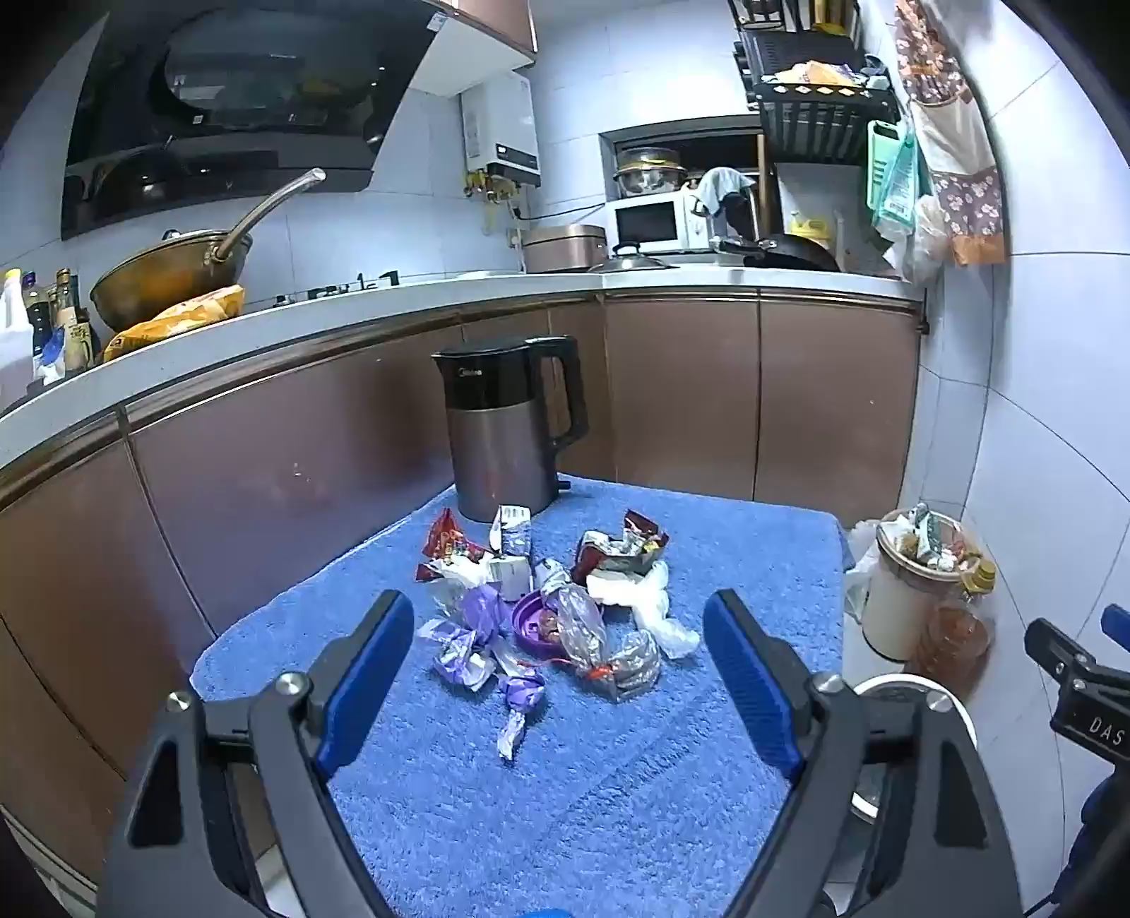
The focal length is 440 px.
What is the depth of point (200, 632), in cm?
36.1
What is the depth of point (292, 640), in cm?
38.5
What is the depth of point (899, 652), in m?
0.681
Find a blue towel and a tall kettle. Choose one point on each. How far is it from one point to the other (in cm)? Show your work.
Blue towel: at (645, 804), depth: about 21.8 cm
Tall kettle: at (503, 450), depth: about 57.4 cm
Gap in the image plane: about 27.8 cm
Depth gap = 57.4 - 21.8 = 35.6 cm
Straight-line distance = sqrt(gap in the image plane^2 + depth gap^2) = sqrt(27.8^2 + 35.6^2) = 45.2 cm
